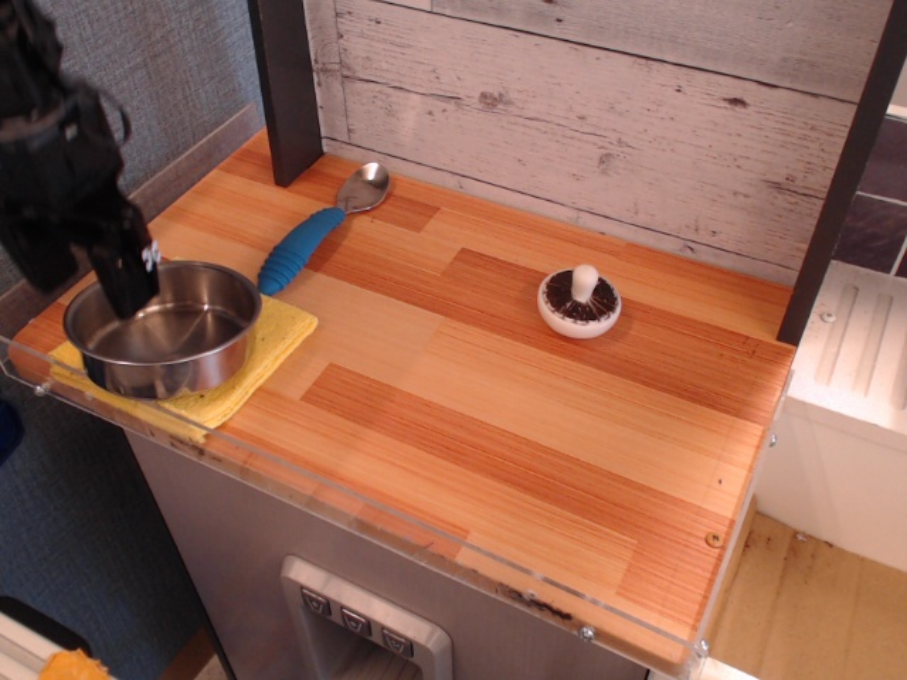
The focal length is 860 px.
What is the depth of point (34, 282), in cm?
45.2
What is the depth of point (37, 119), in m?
0.372
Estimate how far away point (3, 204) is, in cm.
42.6
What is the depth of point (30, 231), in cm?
43.4
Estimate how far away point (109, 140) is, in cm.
41.4
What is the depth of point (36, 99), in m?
0.367
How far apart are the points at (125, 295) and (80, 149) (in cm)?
7.1
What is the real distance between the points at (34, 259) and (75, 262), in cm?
2.8
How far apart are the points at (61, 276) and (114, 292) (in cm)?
6.4
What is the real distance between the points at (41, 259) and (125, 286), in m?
0.066
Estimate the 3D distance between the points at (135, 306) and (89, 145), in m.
0.083
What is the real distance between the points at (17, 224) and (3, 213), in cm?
0.8
